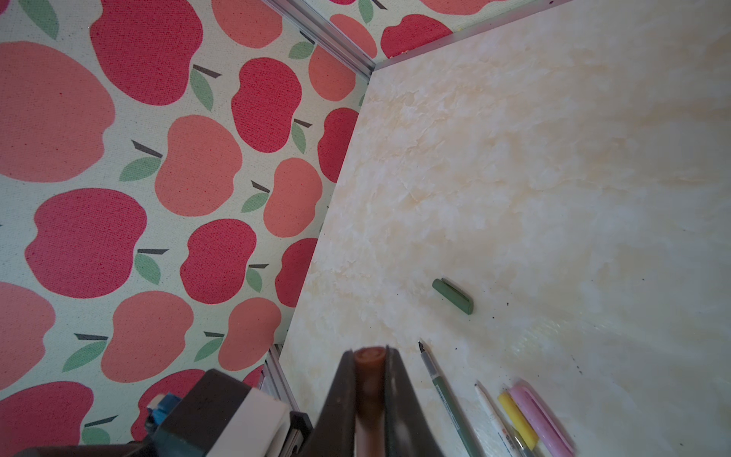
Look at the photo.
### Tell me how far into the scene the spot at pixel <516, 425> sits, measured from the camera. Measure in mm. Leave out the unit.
239

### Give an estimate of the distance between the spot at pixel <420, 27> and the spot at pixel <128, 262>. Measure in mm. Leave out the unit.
691

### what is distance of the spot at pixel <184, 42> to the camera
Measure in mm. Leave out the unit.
463

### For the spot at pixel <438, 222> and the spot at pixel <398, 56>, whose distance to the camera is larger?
spot at pixel <398, 56>

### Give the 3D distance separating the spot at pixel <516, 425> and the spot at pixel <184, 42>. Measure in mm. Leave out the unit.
710

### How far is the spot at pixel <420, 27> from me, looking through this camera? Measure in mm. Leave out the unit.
490

